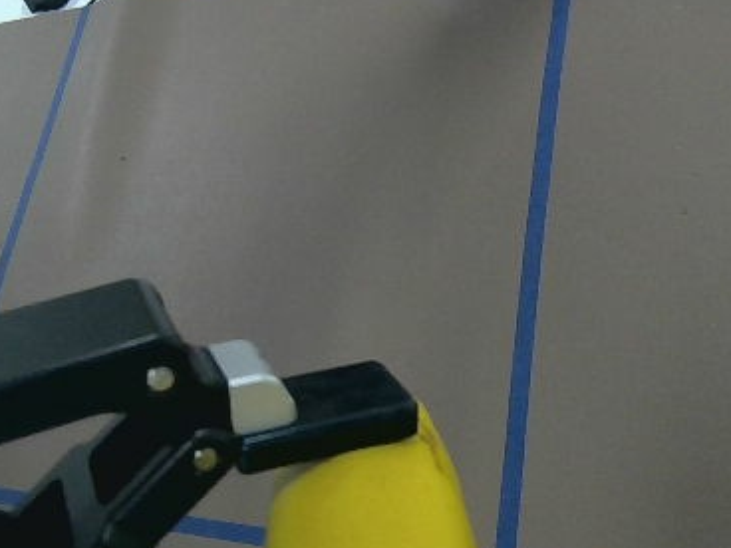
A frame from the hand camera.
Which is nearer in depth, pixel (84, 28) or pixel (356, 0)? Format: JSON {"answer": "pixel (356, 0)"}
Work out how far pixel (368, 245) is from the camera's viewpoint. Give it in millimeters. Format: JSON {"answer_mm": 534}
How far back from the lens is pixel (626, 382)? Give it in millimeters. Format: JSON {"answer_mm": 443}
Estimate the camera's range to pixel (592, 124). Give it in millimeters. Format: JSON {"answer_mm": 507}
Relative to the camera, is pixel (138, 421) farther off than pixel (481, 390)? Format: JSON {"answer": false}
How much is the distance from pixel (138, 421) to pixel (481, 390)? Give it in millimeters. Format: JSON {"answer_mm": 320}
